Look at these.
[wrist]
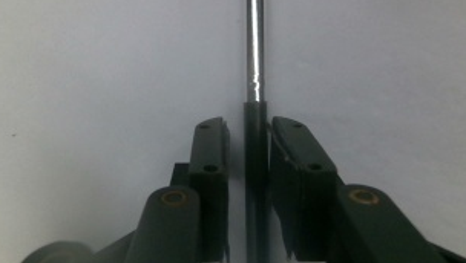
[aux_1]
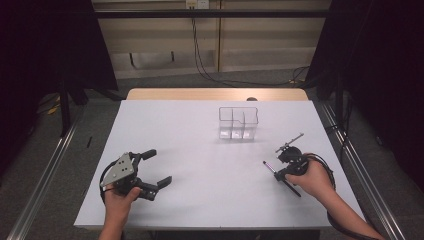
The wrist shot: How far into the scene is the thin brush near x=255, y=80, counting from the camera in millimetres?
The z-distance from the camera to the thin brush near x=255, y=80 is 113 mm.
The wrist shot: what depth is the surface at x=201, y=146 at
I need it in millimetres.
From the lens, the surface at x=201, y=146 is about 82 mm away.
